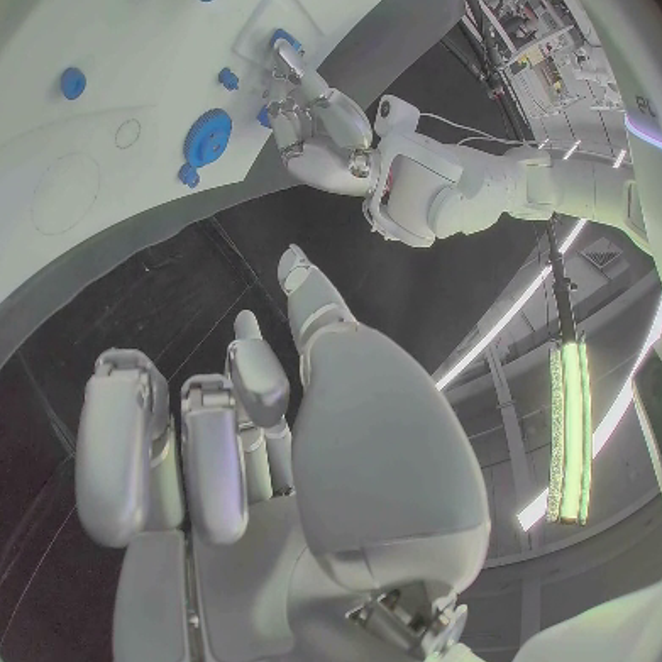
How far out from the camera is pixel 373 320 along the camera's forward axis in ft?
3.759

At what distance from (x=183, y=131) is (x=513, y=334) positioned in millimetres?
3393

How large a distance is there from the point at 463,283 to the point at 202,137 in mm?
1273

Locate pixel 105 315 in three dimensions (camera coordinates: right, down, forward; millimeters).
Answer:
(-711, -59, 508)

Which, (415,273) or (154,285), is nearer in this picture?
(154,285)

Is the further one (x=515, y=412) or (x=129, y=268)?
(x=515, y=412)

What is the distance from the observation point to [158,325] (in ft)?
2.092

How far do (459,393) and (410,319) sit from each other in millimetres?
2143

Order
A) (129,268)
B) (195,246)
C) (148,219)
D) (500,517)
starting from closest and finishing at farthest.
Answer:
1. (148,219)
2. (129,268)
3. (195,246)
4. (500,517)

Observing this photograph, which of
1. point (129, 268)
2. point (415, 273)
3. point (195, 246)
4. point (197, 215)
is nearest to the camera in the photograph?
point (197, 215)

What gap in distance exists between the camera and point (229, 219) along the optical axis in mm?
897

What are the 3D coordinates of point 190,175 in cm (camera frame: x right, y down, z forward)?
(-15.9, -15.0, 21.5)

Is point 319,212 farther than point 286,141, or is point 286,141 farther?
point 319,212

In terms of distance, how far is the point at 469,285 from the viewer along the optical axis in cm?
114.1

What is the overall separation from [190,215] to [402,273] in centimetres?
96.6

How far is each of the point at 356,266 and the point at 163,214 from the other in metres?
0.883

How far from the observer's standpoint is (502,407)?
196.7 cm

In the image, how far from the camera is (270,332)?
962 millimetres

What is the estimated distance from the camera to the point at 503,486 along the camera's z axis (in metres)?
1.900

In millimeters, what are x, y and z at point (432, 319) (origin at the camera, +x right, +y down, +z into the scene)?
(553, -58, 1188)

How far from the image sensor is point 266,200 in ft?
2.939

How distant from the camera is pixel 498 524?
1.735 m

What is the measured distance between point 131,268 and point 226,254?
1.282ft
